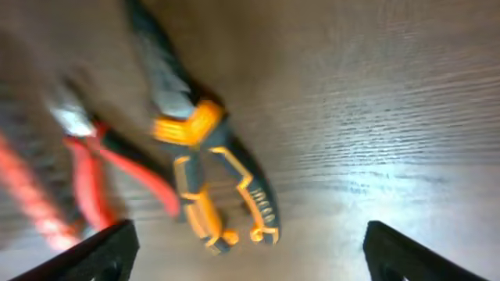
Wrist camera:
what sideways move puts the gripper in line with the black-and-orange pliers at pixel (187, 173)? Left by 3.4cm.
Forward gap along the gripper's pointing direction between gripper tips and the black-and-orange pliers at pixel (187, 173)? 5.2cm.
